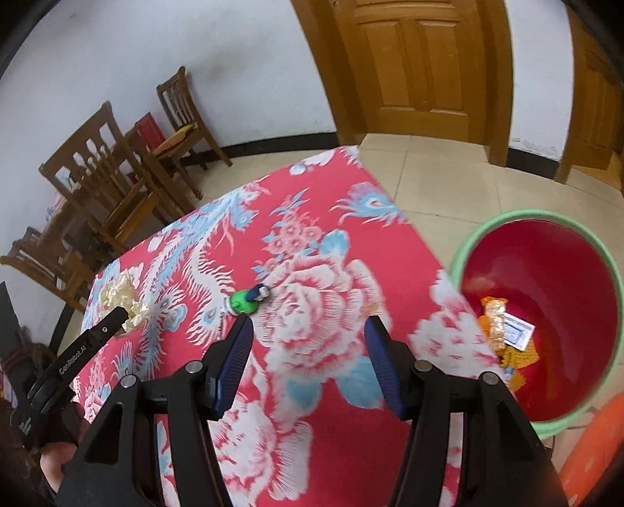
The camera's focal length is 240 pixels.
Along the camera's viewing axis, the surface at (x=298, y=324) is 18.7 cm out.
Of the surface at (x=442, y=145) and the surface at (x=211, y=181), the one sitting further away is the surface at (x=211, y=181).
The surface at (x=109, y=268) is at a depth of 36.2 cm.
Relative to the camera, the surface at (x=160, y=209) sits at a depth of 135.4 cm.
Weighing the surface at (x=490, y=181) against the surface at (x=229, y=437) for camera distance, the nearer is the surface at (x=229, y=437).
The surface at (x=109, y=268) lies at a distance from the surface at (x=490, y=181) of about 144.9 cm.
The Euclidean distance from the surface at (x=160, y=209) to the surface at (x=229, y=437) measures 159.9 cm.
